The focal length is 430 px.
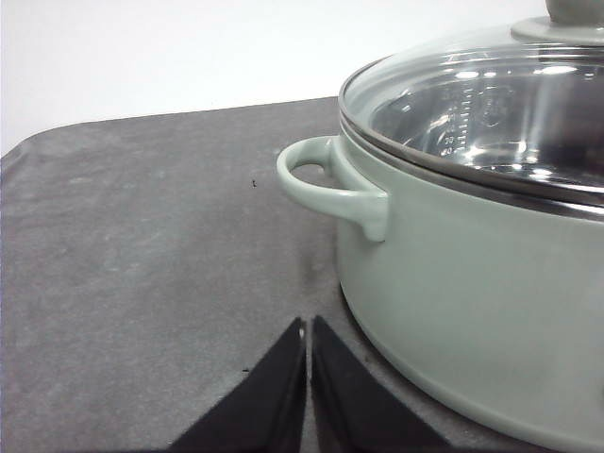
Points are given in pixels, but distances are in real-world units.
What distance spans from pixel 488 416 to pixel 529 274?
3.56 inches

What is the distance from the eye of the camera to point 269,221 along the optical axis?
1.328ft

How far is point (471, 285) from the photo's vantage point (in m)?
0.16

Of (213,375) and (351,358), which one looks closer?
(351,358)

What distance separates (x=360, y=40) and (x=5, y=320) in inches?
23.85

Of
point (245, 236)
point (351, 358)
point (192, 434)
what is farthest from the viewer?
point (245, 236)

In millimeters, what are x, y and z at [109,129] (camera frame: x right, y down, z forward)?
(-321, -151, 675)

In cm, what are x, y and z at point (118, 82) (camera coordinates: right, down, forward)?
(-30.6, -22.4, 67.4)

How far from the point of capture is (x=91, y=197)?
0.47 m

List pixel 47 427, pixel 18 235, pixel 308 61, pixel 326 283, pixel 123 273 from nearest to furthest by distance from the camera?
pixel 47 427 < pixel 326 283 < pixel 123 273 < pixel 18 235 < pixel 308 61

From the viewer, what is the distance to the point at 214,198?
0.45m

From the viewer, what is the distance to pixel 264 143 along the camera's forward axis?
1.884ft

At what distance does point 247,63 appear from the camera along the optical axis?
685mm

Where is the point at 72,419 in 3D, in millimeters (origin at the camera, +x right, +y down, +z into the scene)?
(-136, 109, 241)

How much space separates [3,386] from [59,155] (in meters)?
0.42

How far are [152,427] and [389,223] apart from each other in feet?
0.56

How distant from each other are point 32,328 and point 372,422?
314 mm

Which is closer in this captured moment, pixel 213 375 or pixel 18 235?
pixel 213 375

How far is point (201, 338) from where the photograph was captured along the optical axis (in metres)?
0.29

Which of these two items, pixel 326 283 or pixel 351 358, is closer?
pixel 351 358

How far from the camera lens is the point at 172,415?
0.24m

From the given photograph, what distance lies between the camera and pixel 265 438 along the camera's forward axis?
0.232ft

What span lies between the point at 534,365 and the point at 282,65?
2.061 ft
